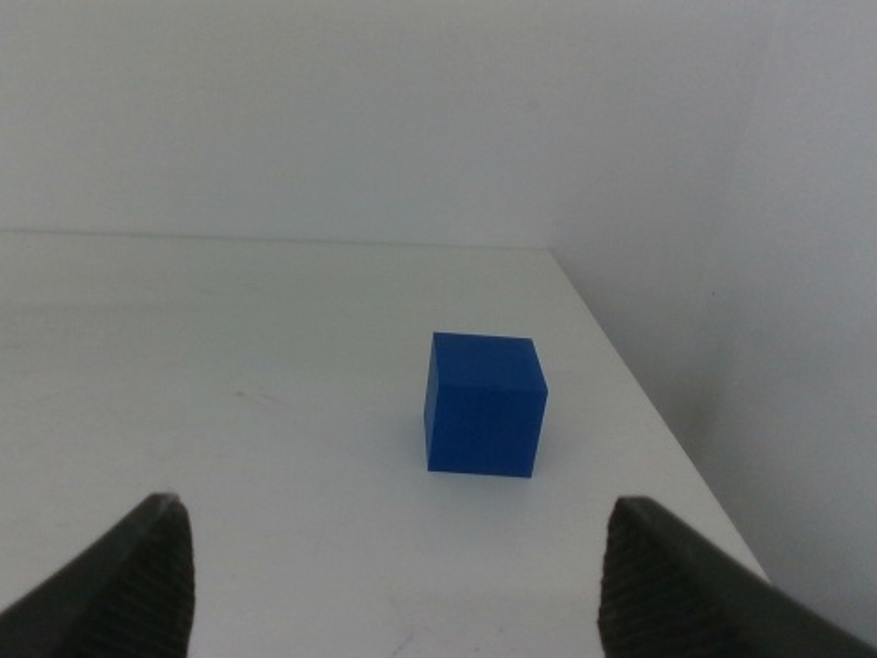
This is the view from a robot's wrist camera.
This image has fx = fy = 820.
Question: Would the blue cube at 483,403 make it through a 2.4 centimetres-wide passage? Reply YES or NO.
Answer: NO

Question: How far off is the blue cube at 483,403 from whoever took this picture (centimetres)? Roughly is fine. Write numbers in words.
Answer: Thirty-seven centimetres

